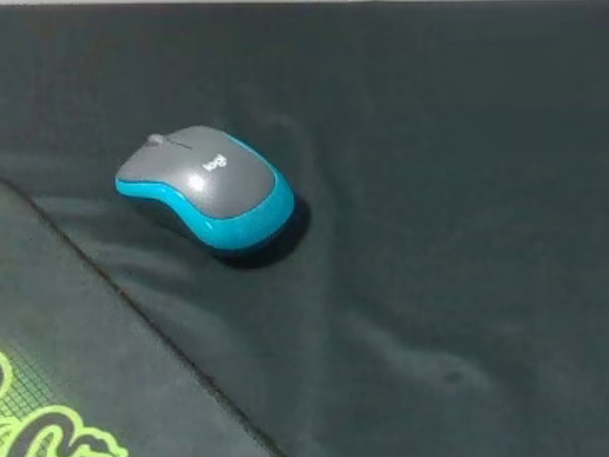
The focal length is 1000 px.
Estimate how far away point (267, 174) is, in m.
0.48
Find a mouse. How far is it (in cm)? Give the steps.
Position in the image: (207, 190)
Edges: (144, 145), (284, 229)
Size in the image = √((284 - 144)² + (229 - 145)²) = 163 px
Real size ≈ 8.0 cm
Distance from the camera = focal length × real size / size in the image = 1000 × 8.0 / 163 = 49.1 cm
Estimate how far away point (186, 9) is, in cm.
63.3
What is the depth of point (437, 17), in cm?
61.9
